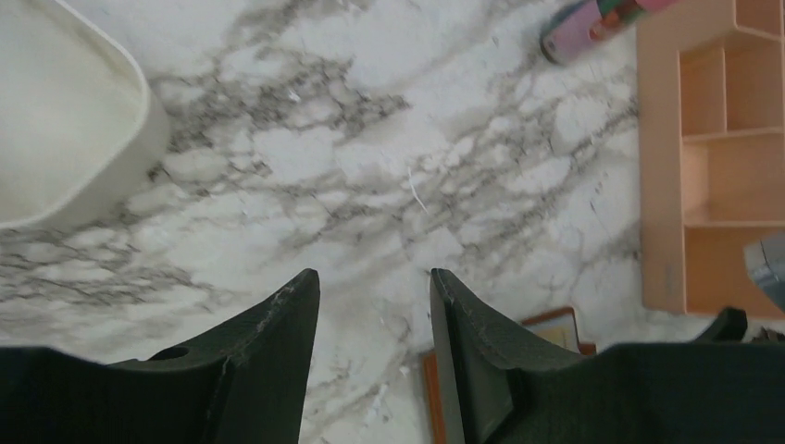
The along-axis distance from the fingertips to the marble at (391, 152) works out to 16.5 centimetres.
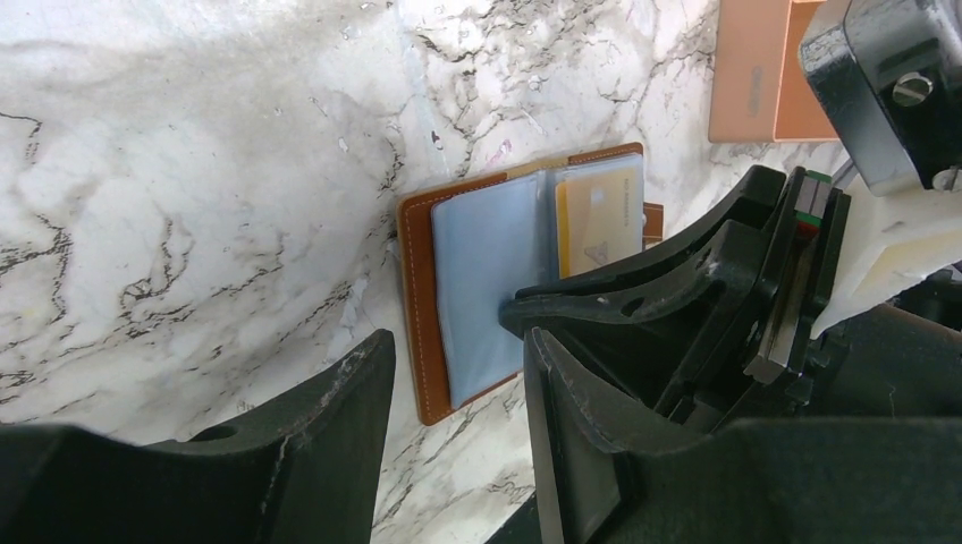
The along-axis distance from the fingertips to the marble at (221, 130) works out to 4.5 centimetres.
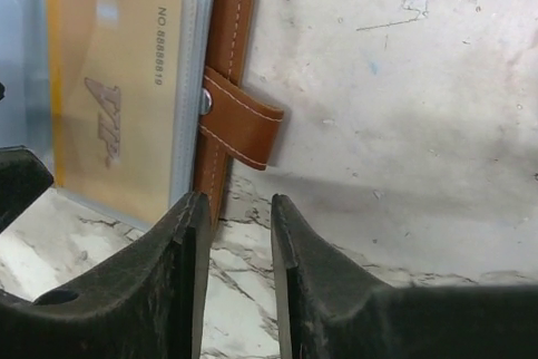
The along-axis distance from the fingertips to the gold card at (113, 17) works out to 5.0 centimetres.
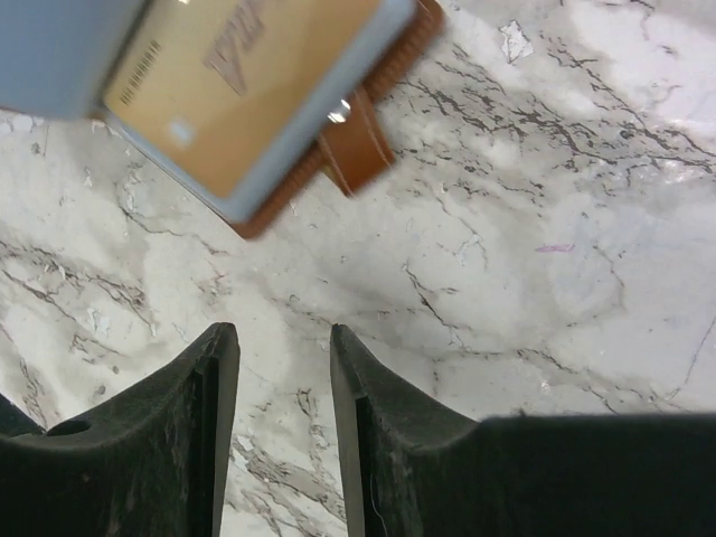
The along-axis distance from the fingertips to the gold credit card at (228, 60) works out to 5.9 centimetres.
